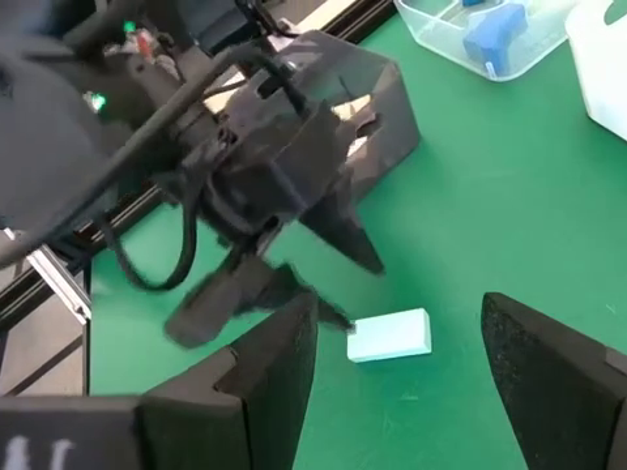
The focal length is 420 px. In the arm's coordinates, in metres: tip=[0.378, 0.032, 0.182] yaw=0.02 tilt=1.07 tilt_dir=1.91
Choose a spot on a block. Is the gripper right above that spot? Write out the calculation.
Block: at (389, 336)
Where the gripper would land: (539, 435)
Gap right in the picture ≈ -0.086 m
Gap up in the picture ≈ 0.073 m
Picture right, in the arm's axes = (cos(yaw), sin(yaw)) = (cos(0.02), sin(0.02)) = (1.000, 0.020)
Picture up, in the arm's axes = (-sin(yaw), cos(yaw)) = (-0.020, 1.000)
Move = gap right * picture right + gap up * picture up = -0.086 * (1.000, 0.020) + 0.073 * (-0.020, 1.000) = (-0.087, 0.071) m
Target = tip + move = (0.378, 0.032) + (-0.087, 0.071) = (0.291, 0.103) m
Distance to move = sqrt((-0.087)^2 + 0.071^2) = 0.112 m
Lined up (within 0.02 m)? 0.112 >= 0.02, so no
